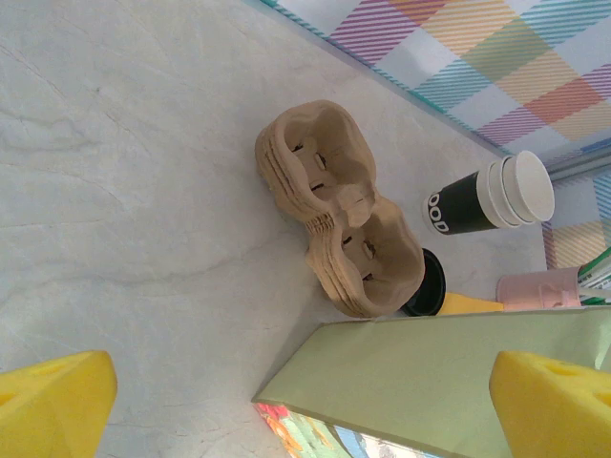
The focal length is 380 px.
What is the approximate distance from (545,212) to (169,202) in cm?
42.3

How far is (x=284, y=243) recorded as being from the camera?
399 millimetres

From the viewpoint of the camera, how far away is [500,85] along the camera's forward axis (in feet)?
1.962

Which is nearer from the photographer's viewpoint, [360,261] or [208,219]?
[208,219]

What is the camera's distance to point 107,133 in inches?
12.76

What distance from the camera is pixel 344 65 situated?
20.52 inches

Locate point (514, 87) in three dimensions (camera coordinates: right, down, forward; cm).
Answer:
(34.6, -23.2, 60.1)

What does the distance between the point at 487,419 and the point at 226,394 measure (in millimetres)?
224

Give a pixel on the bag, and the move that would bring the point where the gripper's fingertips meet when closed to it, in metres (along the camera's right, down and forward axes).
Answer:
(430, 382), offset (0.076, 0.054, 0.127)

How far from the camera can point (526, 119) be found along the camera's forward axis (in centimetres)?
67.3

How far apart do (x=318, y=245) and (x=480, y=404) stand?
0.649 ft

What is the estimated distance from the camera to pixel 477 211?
18.37 inches

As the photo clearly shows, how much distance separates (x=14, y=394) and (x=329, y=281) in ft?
0.966

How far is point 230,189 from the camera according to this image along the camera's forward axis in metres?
0.379

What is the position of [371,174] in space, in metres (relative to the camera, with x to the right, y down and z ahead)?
(0.072, -0.057, 0.379)

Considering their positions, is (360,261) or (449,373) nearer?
(449,373)

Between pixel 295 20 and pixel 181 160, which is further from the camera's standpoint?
pixel 295 20

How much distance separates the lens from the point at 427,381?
0.727 feet
